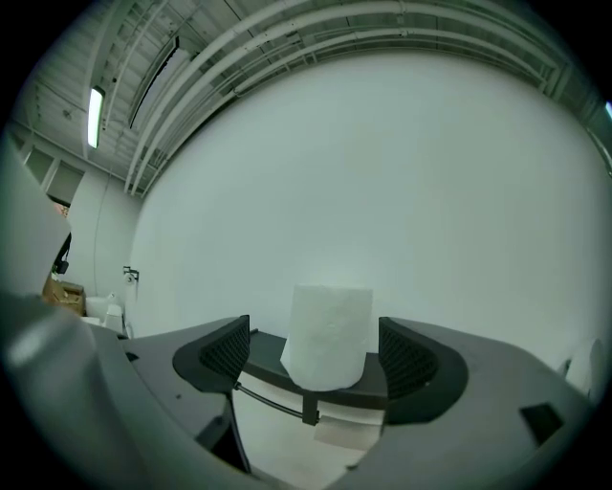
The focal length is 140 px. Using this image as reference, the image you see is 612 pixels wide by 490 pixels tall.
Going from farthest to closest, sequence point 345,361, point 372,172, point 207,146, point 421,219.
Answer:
1. point 207,146
2. point 372,172
3. point 421,219
4. point 345,361

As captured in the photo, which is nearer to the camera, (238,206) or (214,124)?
(238,206)

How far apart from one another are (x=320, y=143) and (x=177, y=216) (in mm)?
742

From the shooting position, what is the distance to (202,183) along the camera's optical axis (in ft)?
1.76

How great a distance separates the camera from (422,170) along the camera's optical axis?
21.4 cm

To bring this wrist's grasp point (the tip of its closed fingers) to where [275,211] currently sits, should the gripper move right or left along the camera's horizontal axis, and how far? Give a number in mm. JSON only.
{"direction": "left", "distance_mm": 63}

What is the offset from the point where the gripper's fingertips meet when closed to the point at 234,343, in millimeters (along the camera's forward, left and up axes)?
(-43, 32, 1)

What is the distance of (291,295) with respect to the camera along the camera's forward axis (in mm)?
251

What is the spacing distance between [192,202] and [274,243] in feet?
1.75

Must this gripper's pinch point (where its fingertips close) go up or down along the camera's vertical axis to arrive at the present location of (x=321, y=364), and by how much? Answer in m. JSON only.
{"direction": "down", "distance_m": 0.077}

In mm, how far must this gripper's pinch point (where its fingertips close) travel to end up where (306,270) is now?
146

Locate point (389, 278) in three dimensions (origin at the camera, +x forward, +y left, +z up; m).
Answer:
(0.202, -0.126, -0.050)

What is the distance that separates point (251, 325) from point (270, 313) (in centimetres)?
5.7

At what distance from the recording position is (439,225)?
187 millimetres

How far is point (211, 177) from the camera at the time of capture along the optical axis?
20.03 inches

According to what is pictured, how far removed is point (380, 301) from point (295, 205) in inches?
9.38

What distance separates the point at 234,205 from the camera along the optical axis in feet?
1.23

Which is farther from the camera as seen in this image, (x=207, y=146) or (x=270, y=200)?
(x=207, y=146)

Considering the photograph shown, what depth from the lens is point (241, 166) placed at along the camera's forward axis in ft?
1.39

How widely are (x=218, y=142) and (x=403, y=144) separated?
2.910 ft

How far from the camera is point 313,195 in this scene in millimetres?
283

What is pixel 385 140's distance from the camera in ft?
0.84

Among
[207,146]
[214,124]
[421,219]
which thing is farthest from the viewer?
[214,124]

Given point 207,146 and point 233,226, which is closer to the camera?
point 233,226

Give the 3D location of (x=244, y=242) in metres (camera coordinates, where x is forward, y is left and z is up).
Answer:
(0.324, 0.149, 0.007)

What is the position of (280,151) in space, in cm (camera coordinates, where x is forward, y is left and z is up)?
(36.2, 7.6, 26.5)

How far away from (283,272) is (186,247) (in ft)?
1.47
